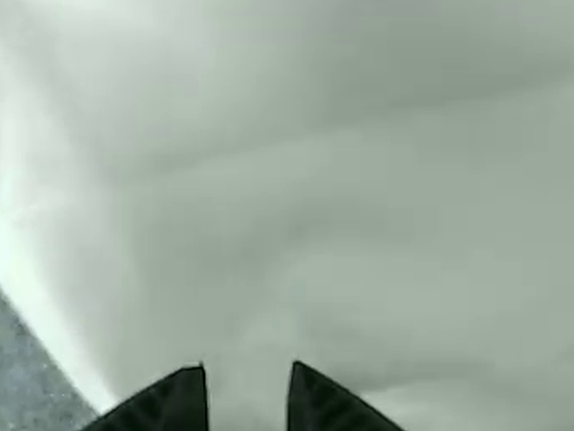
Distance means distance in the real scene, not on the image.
The straight-line distance between the point at 315,394 and the point at 228,14 is 3 inches.
The 3D distance between the point at 263,369 and the point at 425,197 comes to 2 inches.
The distance from the camera to the white cloth seen at 389,159 comes out to 6 inches.
In this image, the depth of the point at 263,369 is roughly 6 inches.
From the lens, the point at 182,243 is about 6 inches away.
